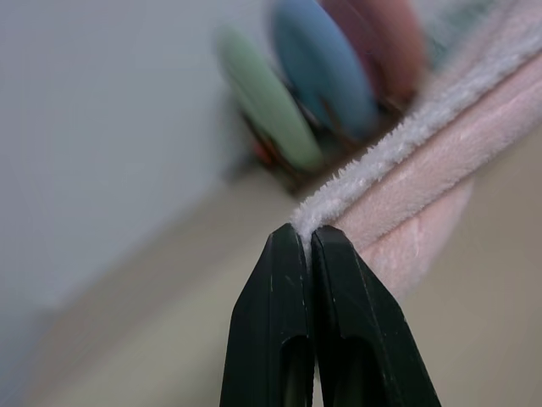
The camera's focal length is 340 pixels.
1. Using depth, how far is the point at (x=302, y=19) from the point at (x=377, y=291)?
33.7 cm
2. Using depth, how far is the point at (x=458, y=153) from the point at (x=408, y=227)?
2.7 cm
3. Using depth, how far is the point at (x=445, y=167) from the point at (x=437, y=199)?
1.1 cm
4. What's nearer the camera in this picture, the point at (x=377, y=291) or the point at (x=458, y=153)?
The point at (x=377, y=291)
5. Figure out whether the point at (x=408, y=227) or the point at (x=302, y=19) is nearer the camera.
The point at (x=408, y=227)
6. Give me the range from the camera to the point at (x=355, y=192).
9.4 cm
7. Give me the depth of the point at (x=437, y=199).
10.5 cm
